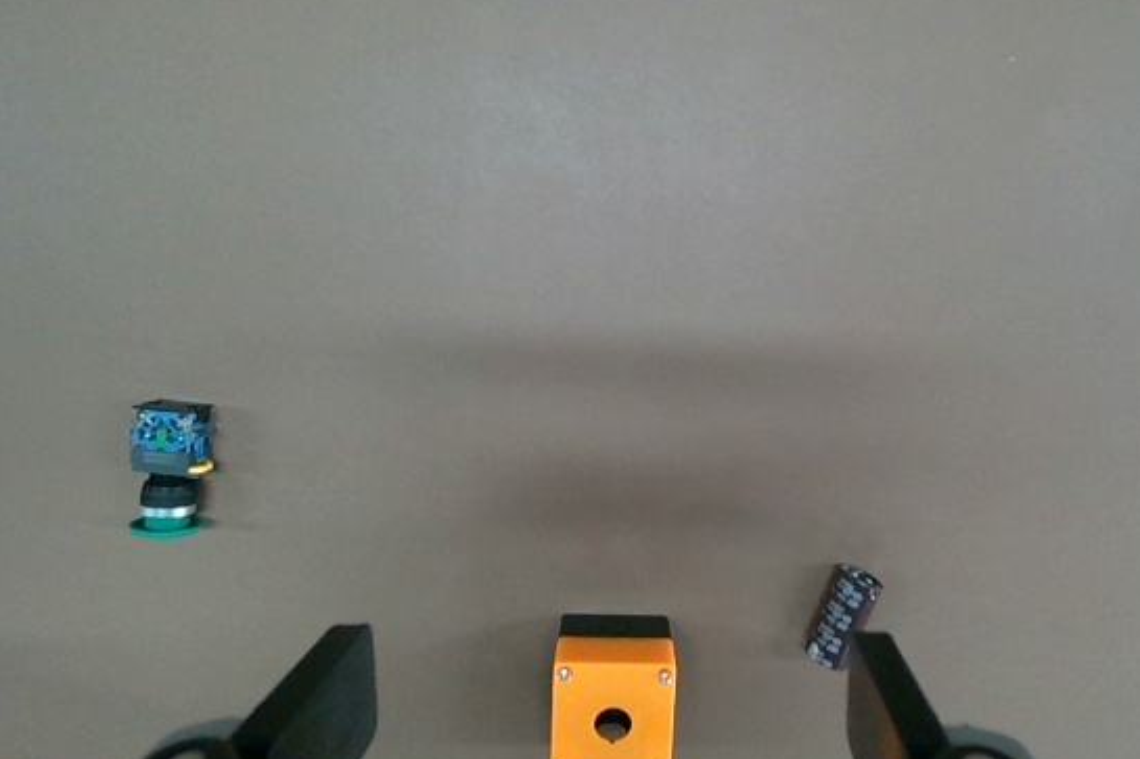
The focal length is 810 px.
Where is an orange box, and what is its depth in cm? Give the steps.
Position in the image: (613, 672)
Edges: (552, 698), (673, 701)
Apparent size = sqrt((673 - 552)^2 + (701 - 698)^2) = 121 px
Real size: about 7.1 cm
Distance = focal length * real size / apparent size = 810 * 7.1 / 121 = 47.5 cm
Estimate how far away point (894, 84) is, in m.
0.489
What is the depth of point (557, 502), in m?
0.517
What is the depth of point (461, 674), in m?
0.531
